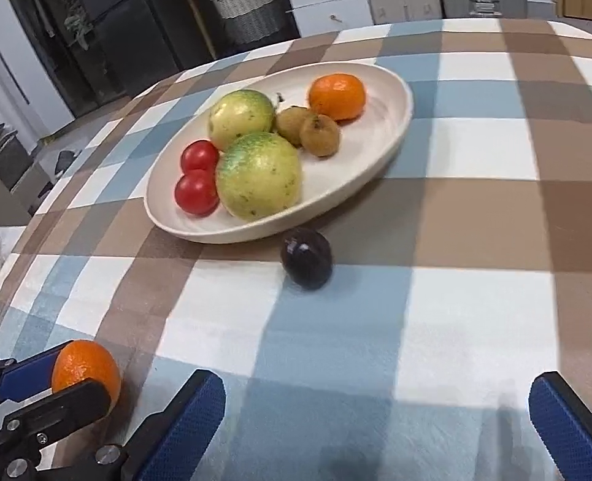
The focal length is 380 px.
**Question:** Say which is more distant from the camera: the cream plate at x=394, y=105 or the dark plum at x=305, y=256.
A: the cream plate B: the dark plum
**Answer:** A

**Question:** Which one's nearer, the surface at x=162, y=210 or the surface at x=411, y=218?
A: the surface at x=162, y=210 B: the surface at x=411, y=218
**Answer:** B

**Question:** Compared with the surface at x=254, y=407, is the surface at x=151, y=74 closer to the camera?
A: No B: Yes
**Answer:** A

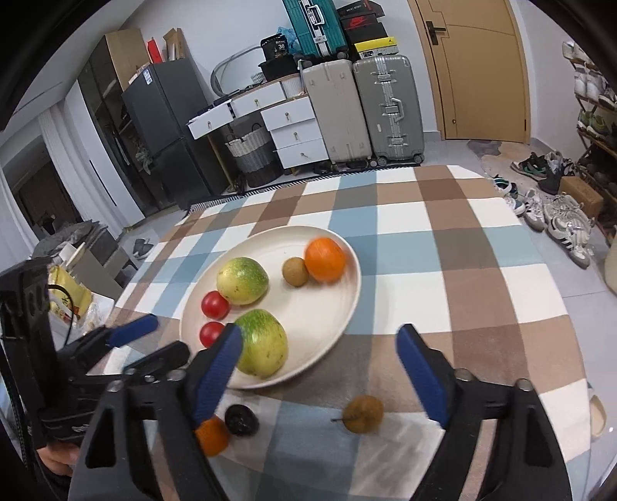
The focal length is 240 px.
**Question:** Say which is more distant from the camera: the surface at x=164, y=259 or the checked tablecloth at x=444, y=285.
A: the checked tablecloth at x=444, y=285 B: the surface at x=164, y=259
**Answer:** B

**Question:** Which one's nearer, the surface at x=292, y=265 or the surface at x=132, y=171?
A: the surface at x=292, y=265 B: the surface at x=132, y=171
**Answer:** A

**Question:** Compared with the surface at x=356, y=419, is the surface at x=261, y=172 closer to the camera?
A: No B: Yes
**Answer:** A

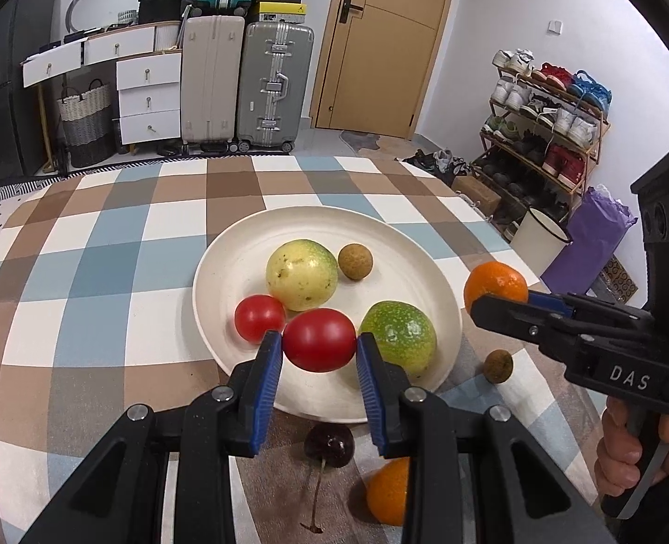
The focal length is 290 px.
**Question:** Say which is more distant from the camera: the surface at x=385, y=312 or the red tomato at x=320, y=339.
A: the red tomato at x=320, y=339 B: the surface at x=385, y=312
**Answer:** B

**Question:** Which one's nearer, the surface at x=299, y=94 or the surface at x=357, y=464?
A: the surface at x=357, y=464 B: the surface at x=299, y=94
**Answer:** A

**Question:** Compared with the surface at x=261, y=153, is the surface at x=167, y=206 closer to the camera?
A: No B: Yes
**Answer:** B

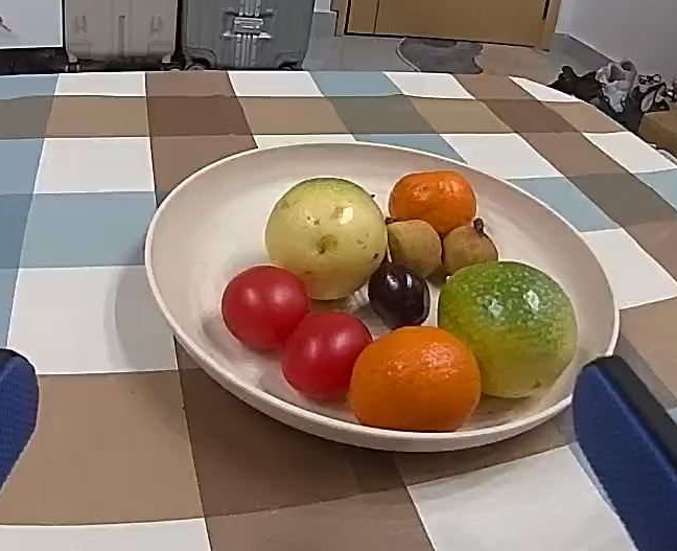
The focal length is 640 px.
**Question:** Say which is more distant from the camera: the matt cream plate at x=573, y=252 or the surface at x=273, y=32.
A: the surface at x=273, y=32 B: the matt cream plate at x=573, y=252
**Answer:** A

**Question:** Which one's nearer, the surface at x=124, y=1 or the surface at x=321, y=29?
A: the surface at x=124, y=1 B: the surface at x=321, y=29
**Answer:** A

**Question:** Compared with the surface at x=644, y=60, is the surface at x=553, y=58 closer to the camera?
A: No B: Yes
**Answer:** A

